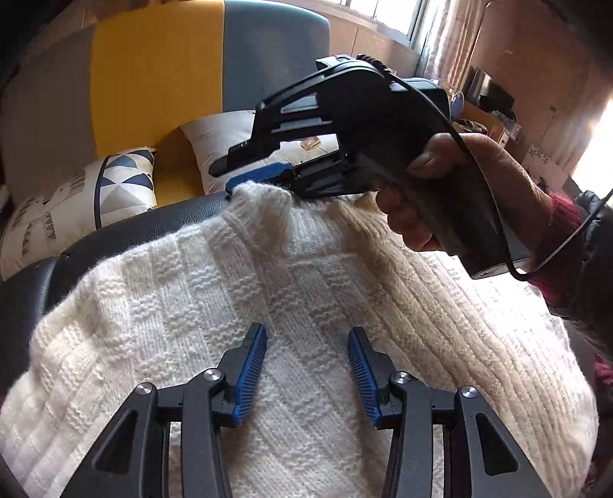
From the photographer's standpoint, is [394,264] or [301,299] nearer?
[301,299]

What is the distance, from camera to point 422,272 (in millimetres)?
165

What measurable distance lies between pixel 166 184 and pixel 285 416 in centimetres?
57.6

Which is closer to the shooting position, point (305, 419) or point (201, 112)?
point (305, 419)

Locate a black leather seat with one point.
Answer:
[35, 291]

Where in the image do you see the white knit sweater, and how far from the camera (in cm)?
[299,307], 13.1 cm

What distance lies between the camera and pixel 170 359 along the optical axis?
9.6 centimetres

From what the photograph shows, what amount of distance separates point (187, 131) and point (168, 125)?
0.250 feet

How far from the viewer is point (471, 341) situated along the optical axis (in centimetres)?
13.3

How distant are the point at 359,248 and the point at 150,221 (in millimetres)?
186

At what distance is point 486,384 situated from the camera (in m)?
0.112

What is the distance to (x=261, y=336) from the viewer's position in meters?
0.108

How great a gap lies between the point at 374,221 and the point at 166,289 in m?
0.162

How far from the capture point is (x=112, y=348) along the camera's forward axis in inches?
3.44

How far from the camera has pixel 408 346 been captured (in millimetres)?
126

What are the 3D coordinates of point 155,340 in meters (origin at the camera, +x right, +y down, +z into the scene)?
(-0.078, 0.038, 0.100)

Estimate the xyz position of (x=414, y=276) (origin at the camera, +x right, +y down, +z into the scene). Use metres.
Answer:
(0.080, 0.006, 0.161)

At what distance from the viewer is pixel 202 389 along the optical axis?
6.1 cm

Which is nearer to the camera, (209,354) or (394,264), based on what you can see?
(209,354)
